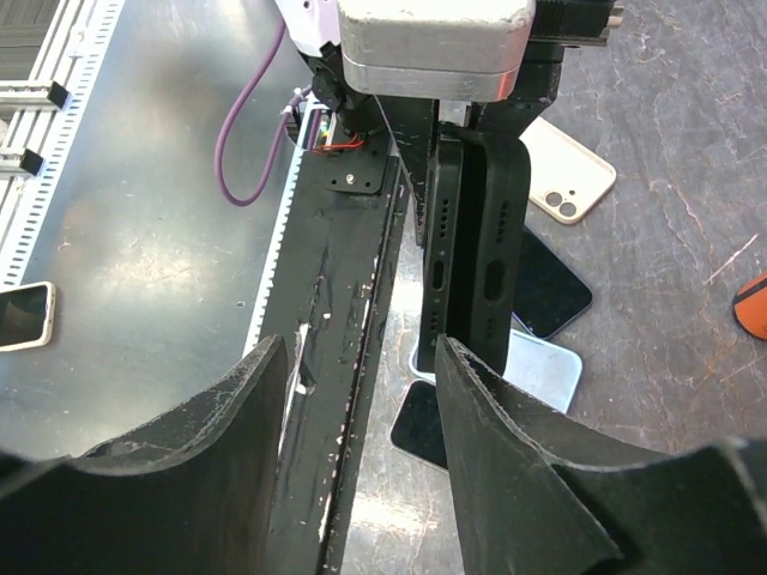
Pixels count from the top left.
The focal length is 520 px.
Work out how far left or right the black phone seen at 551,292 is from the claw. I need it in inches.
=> Right 7.1 inches
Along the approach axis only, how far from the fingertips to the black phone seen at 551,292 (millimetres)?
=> ~228 millimetres
